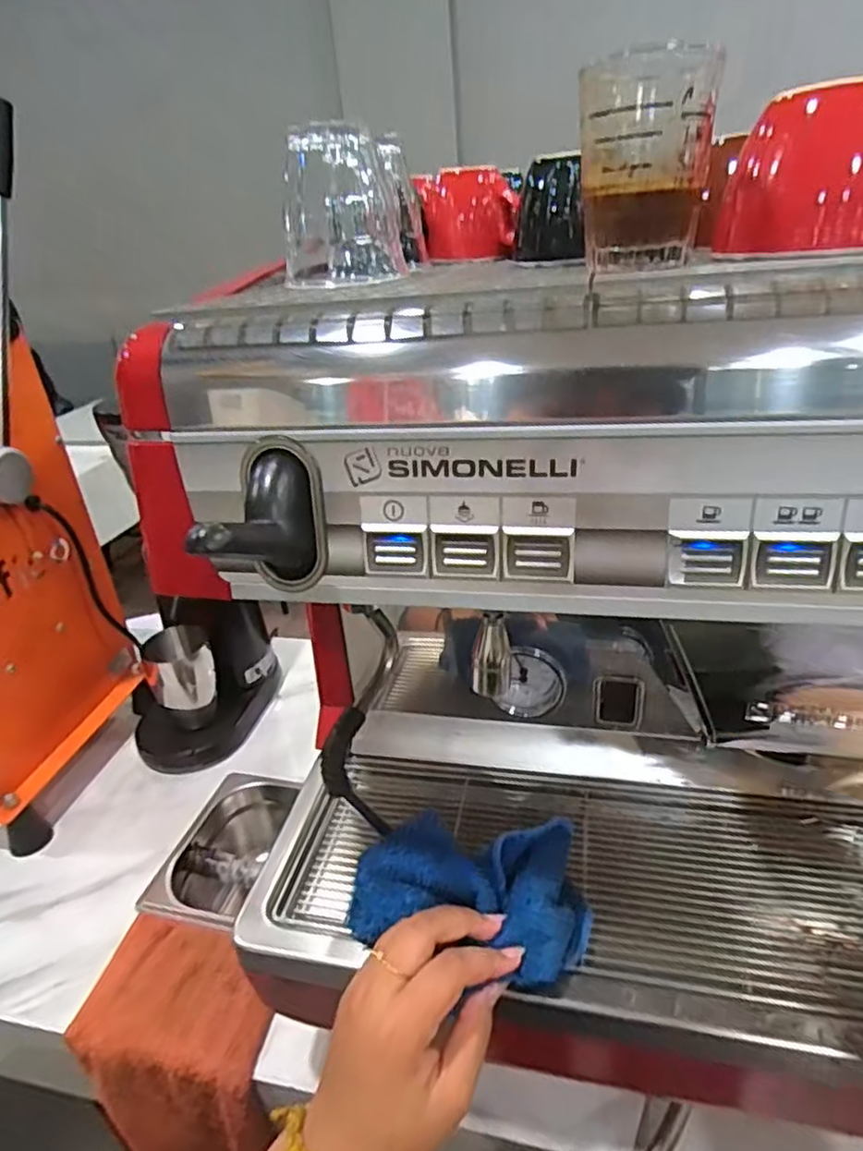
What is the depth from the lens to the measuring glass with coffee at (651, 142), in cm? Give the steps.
Opposite edges: (651, 44), (651, 267)
Actual size across the view ≈ 9.6 cm
Apparent size = 267 − 44 = 223 px
Focal length ≈ 670 px
Distance from the camera = focal length × actual size ÷ apparent size = 670 × 9.6 ÷ 223 = 28.8 cm
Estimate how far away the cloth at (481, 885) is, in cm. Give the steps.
Opposite edges: (347, 912), (591, 912)
Actual size across the view ≈ 14.2 cm
Apparent size = 591 − 347 = 244 px
Distance from the camera = focal length × actual size ÷ apparent size = 670 × 14.2 ÷ 244 = 39.0 cm
